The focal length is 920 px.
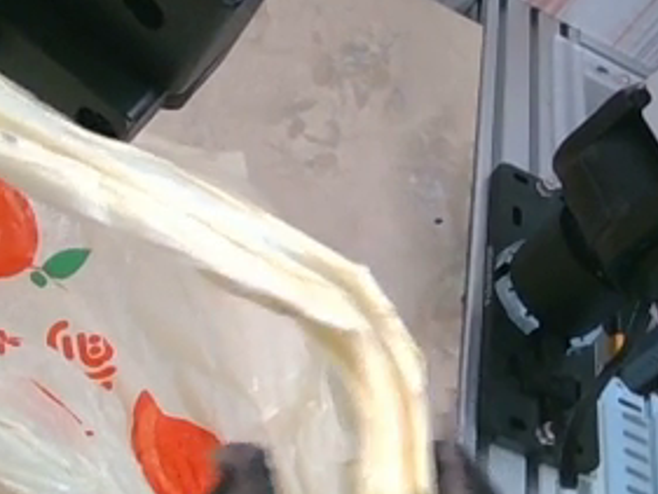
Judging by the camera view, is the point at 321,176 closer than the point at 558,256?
No

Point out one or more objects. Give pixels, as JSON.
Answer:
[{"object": "plastic bag", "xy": [64, 392]}]

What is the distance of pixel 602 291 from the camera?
469 mm

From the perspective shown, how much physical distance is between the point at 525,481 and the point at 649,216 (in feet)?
0.489

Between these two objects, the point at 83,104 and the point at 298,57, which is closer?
the point at 83,104

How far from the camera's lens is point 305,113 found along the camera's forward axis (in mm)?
550

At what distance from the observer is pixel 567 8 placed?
0.742 metres

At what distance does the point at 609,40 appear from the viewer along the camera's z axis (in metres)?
0.758

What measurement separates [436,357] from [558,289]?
7.4 cm

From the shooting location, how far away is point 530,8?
742 mm

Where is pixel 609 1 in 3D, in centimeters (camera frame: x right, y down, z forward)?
(23.0, -20.1, 73.1)

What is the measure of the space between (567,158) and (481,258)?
10.6 cm

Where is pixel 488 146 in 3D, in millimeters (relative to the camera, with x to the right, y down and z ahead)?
(107, -68, 611)

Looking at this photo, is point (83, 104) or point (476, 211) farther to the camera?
point (476, 211)

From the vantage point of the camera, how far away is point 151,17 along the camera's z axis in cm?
12.2

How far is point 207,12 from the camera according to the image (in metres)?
0.117

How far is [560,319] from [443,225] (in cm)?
9.2

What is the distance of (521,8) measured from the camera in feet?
2.407
